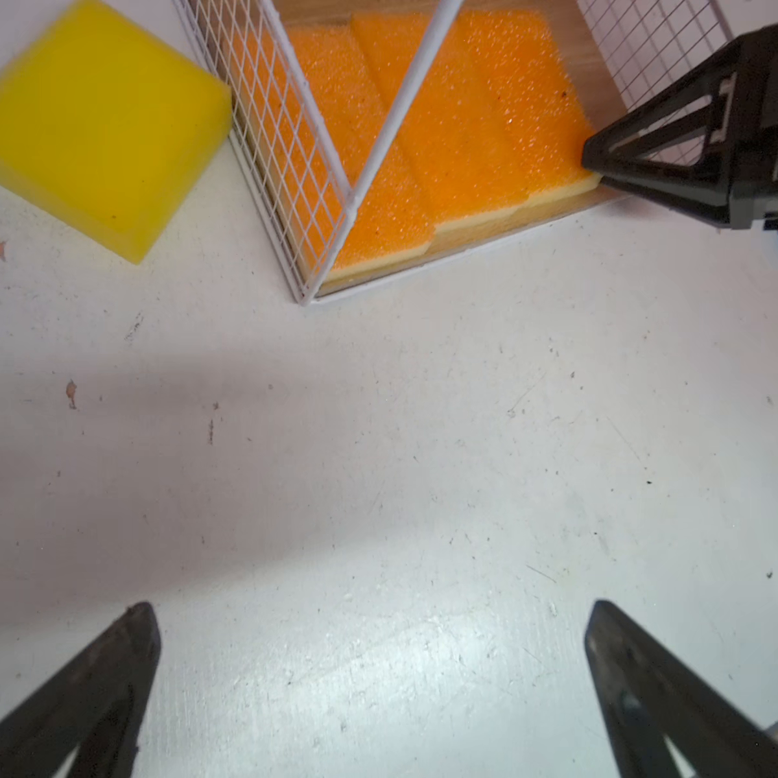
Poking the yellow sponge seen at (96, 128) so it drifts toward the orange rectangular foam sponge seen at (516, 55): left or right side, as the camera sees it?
left
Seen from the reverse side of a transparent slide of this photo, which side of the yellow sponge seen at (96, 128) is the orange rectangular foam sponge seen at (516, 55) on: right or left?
left
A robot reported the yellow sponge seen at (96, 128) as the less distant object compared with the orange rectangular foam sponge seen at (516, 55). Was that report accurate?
yes
